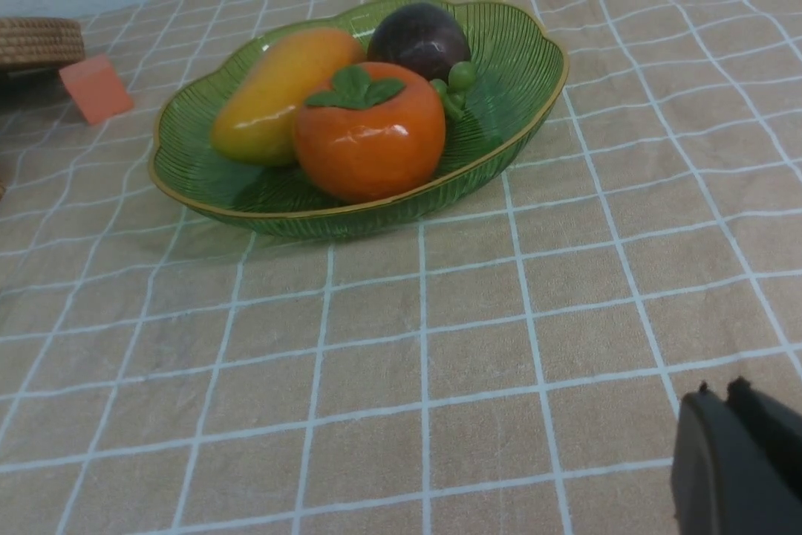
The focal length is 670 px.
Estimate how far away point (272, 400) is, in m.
0.295
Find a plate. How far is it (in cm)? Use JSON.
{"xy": [261, 199], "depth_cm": 40.8}
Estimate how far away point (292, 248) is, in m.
0.370
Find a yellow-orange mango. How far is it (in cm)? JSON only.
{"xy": [252, 132], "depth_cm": 38.9}
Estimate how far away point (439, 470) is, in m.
0.256
